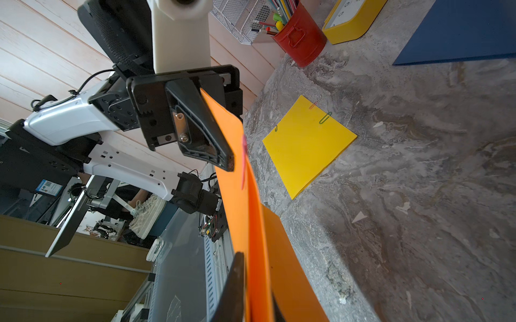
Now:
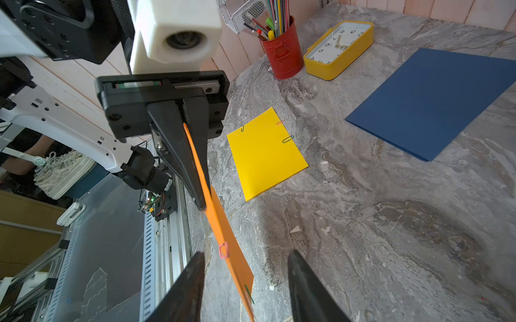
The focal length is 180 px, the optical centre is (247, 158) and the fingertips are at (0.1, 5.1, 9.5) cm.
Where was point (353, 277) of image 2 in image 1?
[476, 269]
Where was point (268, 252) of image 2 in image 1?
[329, 253]
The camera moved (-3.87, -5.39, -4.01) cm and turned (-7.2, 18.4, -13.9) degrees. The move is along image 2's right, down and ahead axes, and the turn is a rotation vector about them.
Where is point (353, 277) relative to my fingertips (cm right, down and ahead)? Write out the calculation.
Same point in image 1: (476, 269)
Lens distortion: small, but non-square pixels can throw off triangulation
Estimated depth ~ 25.2 cm
Right of the camera ~ 14.8 cm
Down from the camera ~ 15.5 cm
From the fingertips = (right, down, depth) - fingertips = (14.8, 15.5, 25.2) - (0.1, 5.1, 9.5) = (14.7, 10.4, 15.7) cm
Would the fingertips close on that exact spot? no
